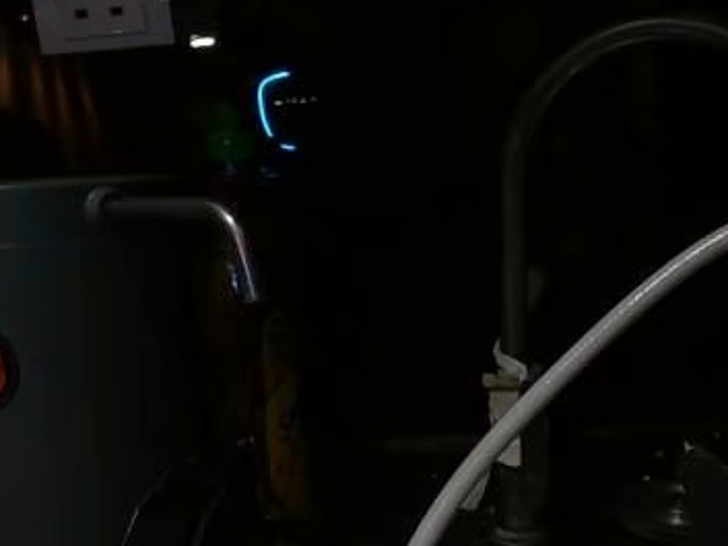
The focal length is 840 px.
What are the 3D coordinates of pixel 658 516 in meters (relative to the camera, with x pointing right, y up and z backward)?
(0.182, -0.150, -0.498)

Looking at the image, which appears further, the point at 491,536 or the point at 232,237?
the point at 491,536

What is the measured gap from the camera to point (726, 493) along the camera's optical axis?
0.294ft

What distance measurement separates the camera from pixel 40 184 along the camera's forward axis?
393 mm

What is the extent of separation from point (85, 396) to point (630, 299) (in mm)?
262

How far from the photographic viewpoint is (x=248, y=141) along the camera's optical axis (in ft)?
1.574

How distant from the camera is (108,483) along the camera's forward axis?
16.46 inches

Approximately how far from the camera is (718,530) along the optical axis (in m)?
0.092

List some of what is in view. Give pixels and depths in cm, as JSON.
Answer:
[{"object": "faucet", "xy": [516, 227], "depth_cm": 47.2}]

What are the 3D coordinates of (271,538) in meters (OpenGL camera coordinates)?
(-0.055, -0.159, -0.492)

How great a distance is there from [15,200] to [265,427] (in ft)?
0.596

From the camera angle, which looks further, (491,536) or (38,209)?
(491,536)

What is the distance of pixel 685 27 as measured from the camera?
1.373ft

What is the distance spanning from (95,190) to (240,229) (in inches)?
4.18

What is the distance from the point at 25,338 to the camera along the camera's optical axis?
1.301 feet

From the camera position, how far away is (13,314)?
0.395m

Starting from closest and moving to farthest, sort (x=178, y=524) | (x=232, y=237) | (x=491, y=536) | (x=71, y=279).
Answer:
1. (x=178, y=524)
2. (x=232, y=237)
3. (x=71, y=279)
4. (x=491, y=536)

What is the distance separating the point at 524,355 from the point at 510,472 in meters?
0.069
